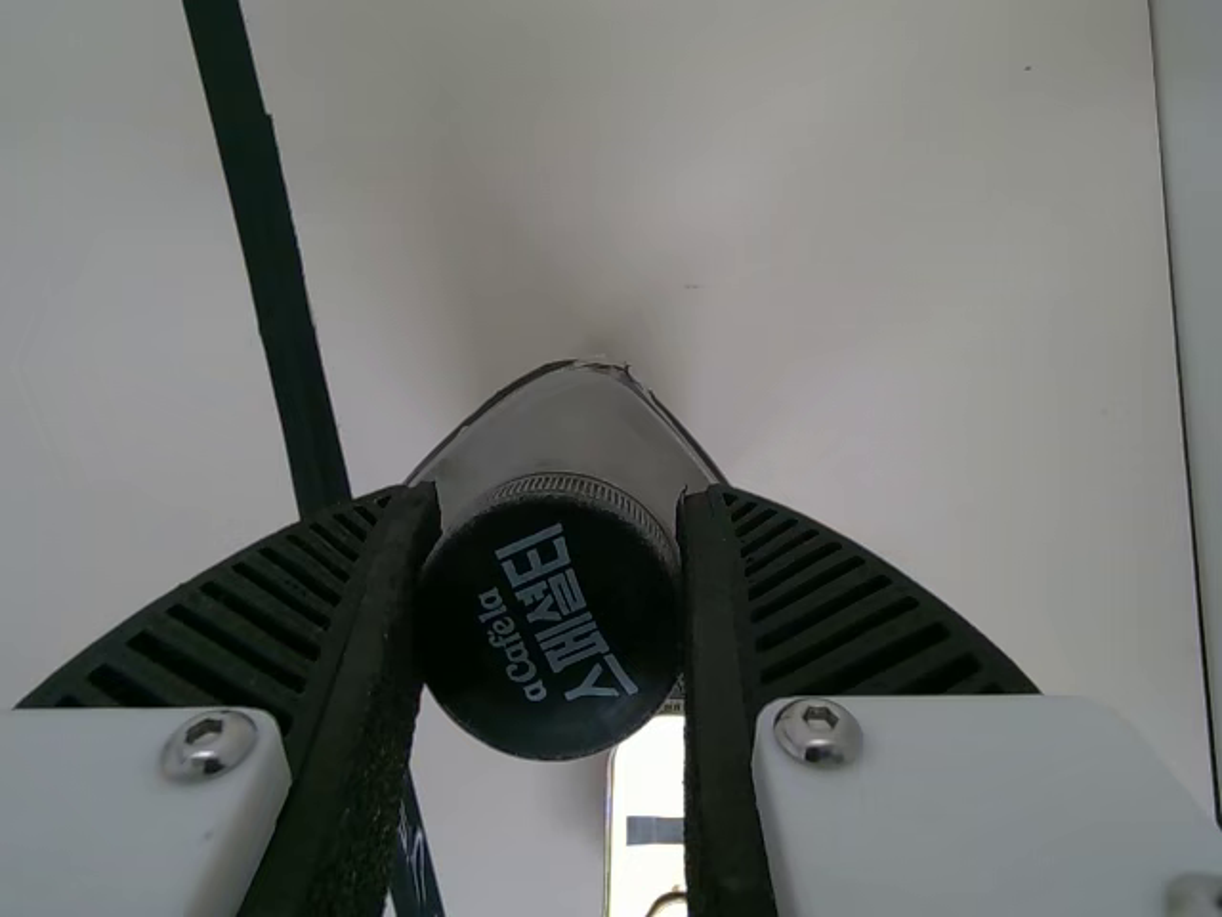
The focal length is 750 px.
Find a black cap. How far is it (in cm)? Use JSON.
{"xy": [548, 597], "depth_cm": 9.9}
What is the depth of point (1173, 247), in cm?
26.4
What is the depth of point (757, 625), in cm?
8.4
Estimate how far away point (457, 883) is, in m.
0.28
